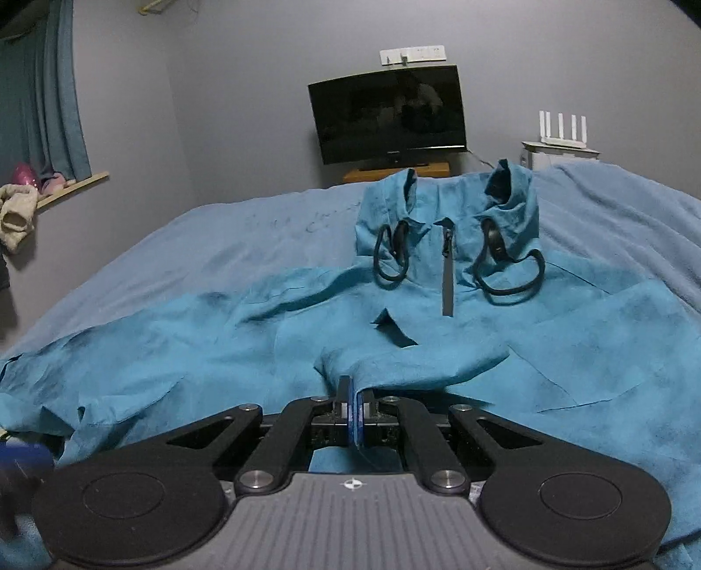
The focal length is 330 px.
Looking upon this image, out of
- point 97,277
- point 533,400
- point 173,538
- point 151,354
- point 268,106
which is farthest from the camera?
point 268,106

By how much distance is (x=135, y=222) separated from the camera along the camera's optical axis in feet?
5.724

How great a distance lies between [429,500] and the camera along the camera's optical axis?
0.173ft

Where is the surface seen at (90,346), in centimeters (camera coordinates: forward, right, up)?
(34.2, -36.6, -5.7)

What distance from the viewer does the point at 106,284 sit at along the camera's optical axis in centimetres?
61.4

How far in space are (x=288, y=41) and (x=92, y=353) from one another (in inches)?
78.99

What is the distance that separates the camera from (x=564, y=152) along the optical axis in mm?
1275

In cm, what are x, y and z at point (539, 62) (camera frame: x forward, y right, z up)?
(117.4, 98.5, 129.7)

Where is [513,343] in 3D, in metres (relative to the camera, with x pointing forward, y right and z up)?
(0.290, 0.154, -0.037)

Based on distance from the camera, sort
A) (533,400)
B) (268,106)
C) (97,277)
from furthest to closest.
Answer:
(268,106) → (97,277) → (533,400)

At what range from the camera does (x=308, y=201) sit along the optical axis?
832 mm

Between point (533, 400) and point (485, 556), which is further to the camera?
point (533, 400)

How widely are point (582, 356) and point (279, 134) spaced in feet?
6.663

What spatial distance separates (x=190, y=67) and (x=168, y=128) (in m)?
0.484

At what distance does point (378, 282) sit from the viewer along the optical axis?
38.9 cm

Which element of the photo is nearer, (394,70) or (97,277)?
(97,277)

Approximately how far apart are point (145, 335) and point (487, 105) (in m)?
1.815

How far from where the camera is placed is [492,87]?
1.346 meters

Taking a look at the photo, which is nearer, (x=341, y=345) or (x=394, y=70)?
(x=341, y=345)

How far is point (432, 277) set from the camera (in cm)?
39.6

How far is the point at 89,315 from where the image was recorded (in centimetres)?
48.5

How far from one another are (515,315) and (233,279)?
40.5cm

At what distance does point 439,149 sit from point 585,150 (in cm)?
79.7
